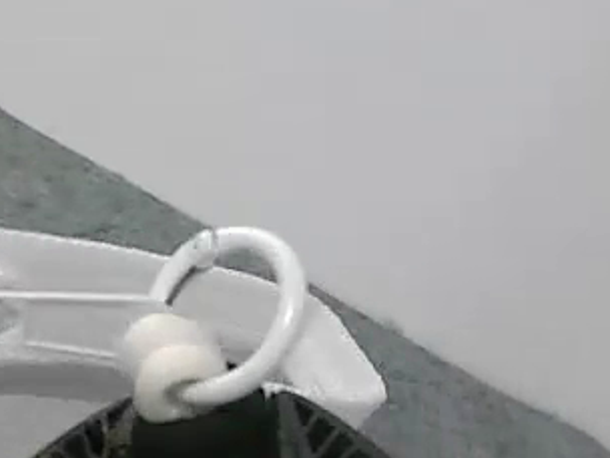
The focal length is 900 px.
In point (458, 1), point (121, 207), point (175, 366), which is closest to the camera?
point (175, 366)

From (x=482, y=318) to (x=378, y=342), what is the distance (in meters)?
0.063

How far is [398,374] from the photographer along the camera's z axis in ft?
1.696

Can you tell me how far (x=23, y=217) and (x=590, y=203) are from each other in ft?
1.013

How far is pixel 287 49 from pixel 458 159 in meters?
0.113

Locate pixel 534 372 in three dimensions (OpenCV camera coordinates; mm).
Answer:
(135, 85, 538)

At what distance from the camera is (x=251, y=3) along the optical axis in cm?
49.9

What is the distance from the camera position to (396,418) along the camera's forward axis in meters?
0.484

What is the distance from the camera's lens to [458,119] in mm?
488

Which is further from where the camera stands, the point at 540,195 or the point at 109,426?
the point at 540,195

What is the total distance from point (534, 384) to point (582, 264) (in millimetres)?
85

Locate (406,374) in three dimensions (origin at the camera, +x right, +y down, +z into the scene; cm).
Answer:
(5.8, 8.3, 51.9)

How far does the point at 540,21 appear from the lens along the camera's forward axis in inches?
17.74

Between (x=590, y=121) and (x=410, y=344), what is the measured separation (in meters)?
0.171

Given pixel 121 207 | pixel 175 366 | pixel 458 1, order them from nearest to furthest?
pixel 175 366, pixel 458 1, pixel 121 207

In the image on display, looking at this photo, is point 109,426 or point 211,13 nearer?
point 109,426

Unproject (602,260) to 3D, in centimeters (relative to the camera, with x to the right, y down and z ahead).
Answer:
(16.1, 1.7, 49.3)

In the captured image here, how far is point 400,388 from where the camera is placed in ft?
1.659

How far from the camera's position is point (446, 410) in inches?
19.83

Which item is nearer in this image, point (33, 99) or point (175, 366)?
point (175, 366)

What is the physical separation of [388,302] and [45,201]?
0.213m

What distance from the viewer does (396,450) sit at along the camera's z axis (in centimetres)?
46.2

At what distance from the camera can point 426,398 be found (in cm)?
50.6
